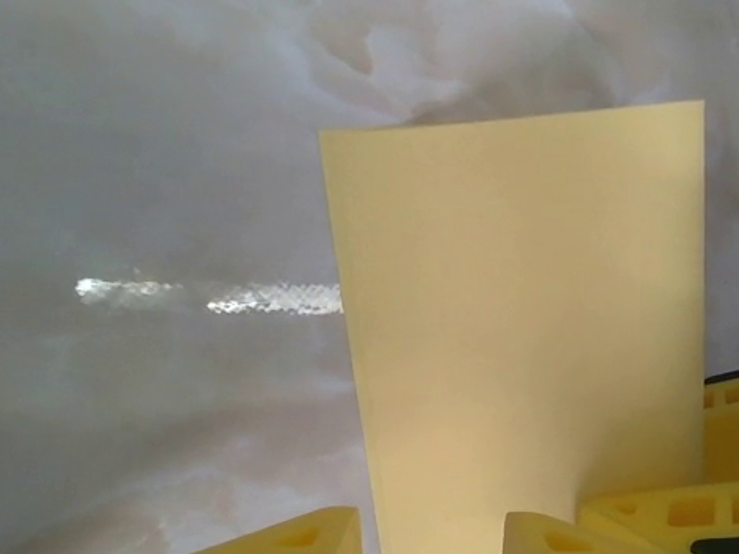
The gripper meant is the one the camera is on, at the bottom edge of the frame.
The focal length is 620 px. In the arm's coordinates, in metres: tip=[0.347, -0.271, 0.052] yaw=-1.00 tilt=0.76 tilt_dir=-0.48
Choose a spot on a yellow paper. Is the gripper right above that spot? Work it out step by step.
Yellow paper: pixel (522, 257)
Where the gripper would land: (317, 471)
Error right in the picture ≈ 0.046 m
Error up in the picture ≈ 0.042 m
Picture right, in the arm's axes = (cos(yaw), sin(yaw)) = (cos(-1.00), sin(-1.00)) = (0.540, -0.841)
Picture up, in the arm's axes = (-sin(yaw), cos(yaw)) = (0.841, 0.540)
Move = error right · picture right + error up · picture up = 0.046 · (0.540, -0.841) + 0.042 · (0.841, 0.540) = (0.060, -0.016) m
New position = tip + move = (0.347, -0.271) + (0.060, -0.016) = (0.407, -0.287) m
Distance to move = √(0.060² + (-0.016)²) = 0.062 m
Lined up (within 0.02 m)? 0.062 ≥ 0.02, so no
